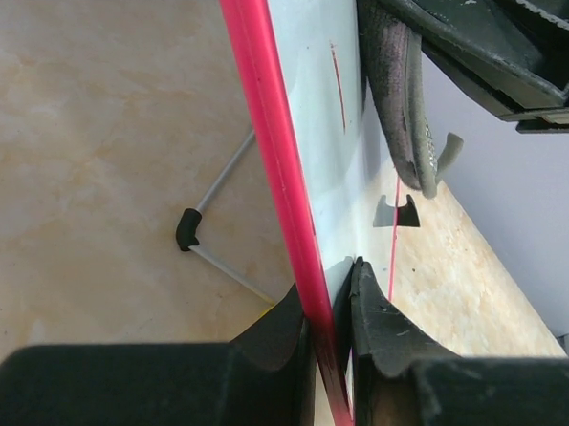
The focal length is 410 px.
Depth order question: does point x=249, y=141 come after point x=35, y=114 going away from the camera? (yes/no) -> Yes
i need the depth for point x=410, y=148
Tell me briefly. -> Point x=410, y=148 has a depth from the camera of 14.9 centimeters.
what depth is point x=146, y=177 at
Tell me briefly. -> From where the picture was taken, point x=146, y=177 is about 25.0 centimeters away.
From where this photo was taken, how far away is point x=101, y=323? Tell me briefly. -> In this image, the depth of point x=101, y=323 is roughly 19.6 centimeters.
